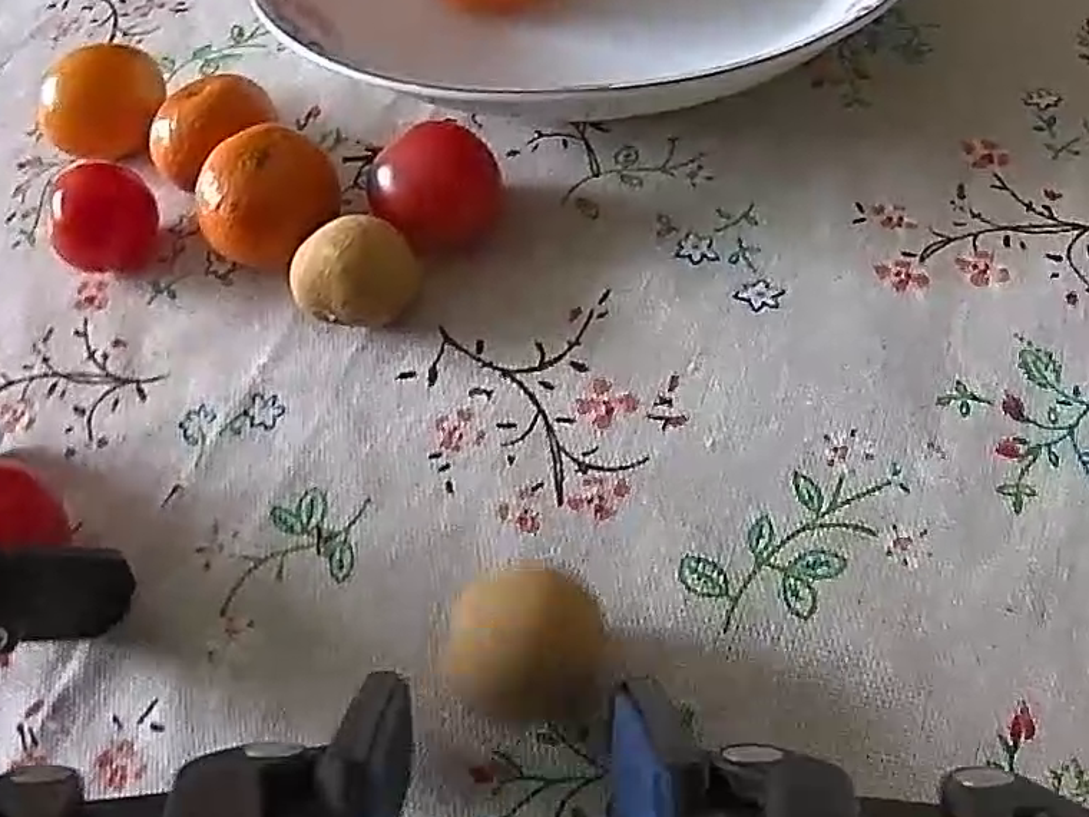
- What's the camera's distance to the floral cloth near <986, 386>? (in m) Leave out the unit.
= 0.191
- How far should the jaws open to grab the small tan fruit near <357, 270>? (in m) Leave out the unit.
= 0.026
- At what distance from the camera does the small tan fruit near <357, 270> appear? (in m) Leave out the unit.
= 0.209
